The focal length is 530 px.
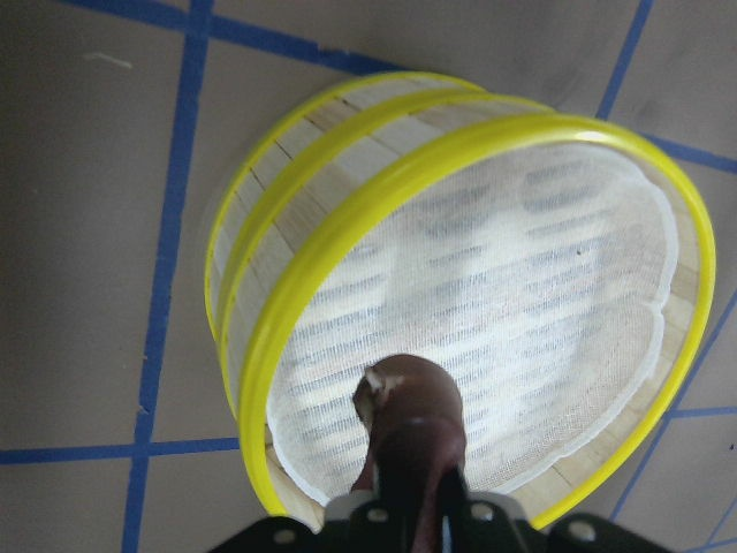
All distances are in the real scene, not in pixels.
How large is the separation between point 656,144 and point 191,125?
29.3cm

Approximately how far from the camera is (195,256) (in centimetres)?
27.1

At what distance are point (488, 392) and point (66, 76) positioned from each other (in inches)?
9.53

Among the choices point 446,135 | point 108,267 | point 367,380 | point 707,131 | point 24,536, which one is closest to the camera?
point 367,380

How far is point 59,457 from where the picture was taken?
0.966 ft

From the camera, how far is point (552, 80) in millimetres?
301

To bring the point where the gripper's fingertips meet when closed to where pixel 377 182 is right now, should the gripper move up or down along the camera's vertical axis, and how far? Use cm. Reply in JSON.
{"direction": "up", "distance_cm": 8.8}

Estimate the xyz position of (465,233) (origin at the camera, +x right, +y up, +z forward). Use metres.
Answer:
(0.040, 0.018, 0.228)

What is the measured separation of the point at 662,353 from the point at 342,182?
196 millimetres

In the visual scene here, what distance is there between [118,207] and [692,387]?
522 millimetres

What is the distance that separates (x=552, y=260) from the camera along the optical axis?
0.253 metres

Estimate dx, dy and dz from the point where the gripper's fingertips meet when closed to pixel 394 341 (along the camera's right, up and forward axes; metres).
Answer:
(-0.002, 0.029, 0.080)

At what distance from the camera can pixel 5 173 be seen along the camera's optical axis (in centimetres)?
22.4

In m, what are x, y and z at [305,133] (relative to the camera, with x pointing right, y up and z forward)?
(-0.029, 0.062, 0.232)

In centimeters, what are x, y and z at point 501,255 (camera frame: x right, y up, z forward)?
(5.8, 0.9, 24.0)

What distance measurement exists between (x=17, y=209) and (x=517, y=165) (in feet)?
0.708

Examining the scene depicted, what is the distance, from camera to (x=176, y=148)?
24.4 cm

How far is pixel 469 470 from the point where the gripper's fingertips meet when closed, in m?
0.138

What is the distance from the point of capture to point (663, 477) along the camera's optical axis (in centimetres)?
57.5

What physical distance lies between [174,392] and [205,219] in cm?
10.6

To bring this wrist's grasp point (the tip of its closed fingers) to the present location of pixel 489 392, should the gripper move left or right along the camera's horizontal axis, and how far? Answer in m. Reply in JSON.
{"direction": "right", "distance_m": 0.049}

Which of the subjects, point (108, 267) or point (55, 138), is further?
point (108, 267)

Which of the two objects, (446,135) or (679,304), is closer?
(446,135)

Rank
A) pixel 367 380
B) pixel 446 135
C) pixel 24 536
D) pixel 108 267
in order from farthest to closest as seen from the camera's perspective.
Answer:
1. pixel 24 536
2. pixel 108 267
3. pixel 446 135
4. pixel 367 380

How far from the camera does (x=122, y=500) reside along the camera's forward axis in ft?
1.060

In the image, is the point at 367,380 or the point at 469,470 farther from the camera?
the point at 469,470

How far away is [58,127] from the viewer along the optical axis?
224 mm
